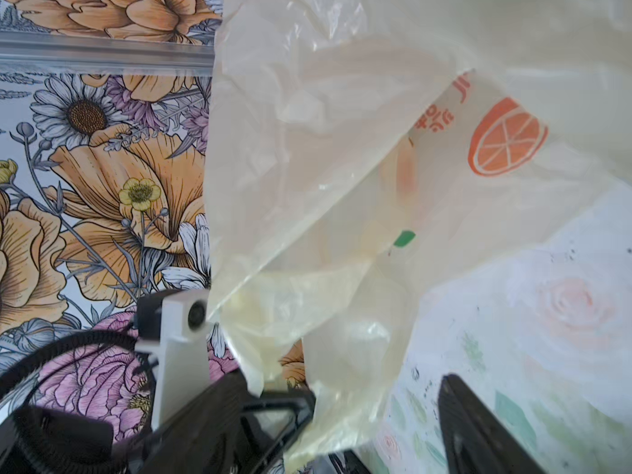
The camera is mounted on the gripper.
fingertip move to the green leaf located at (508, 410) (L/R, U/D, F/B) - right: 158 millimetres, down: 184 millimetres, forward: 112 millimetres
